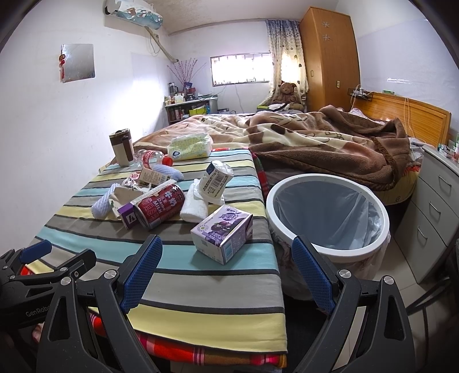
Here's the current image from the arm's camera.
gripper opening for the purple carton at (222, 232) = 7.9 centimetres
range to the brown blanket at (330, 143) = 73.8 centimetres
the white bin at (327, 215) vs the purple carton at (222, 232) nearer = The purple carton
